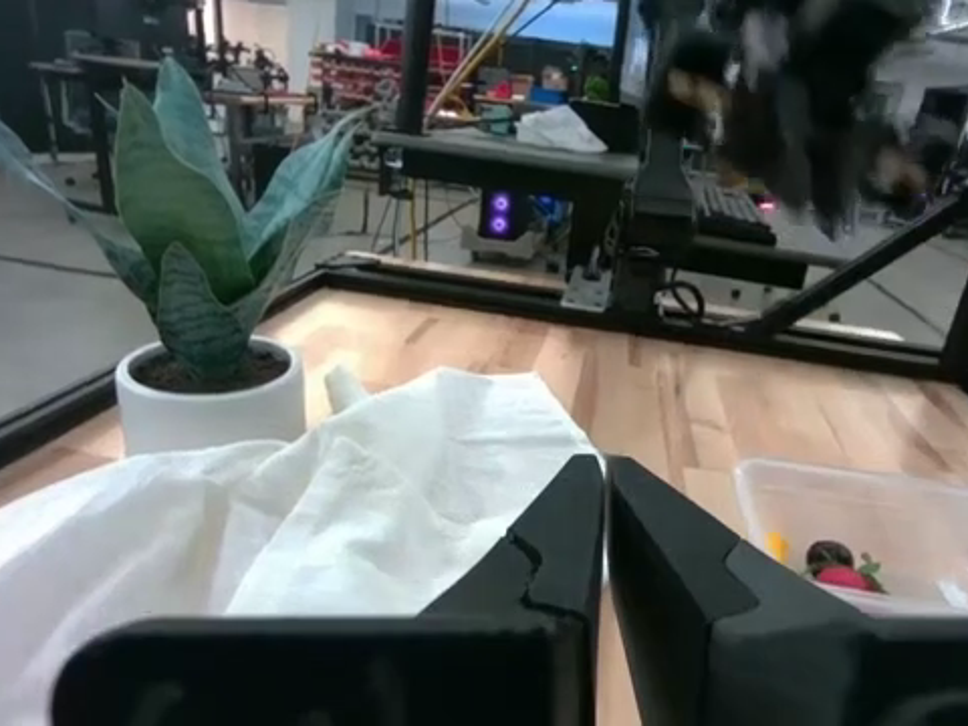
**To get the green spiky potted plant at pixel (196, 240) more centred, should the arm rotate the camera a bit left?
1) no
2) yes**
2

**To hide the green spiky potted plant at pixel (196, 240), which half of the photo should you cover, the left or right?
1) right
2) left**
2

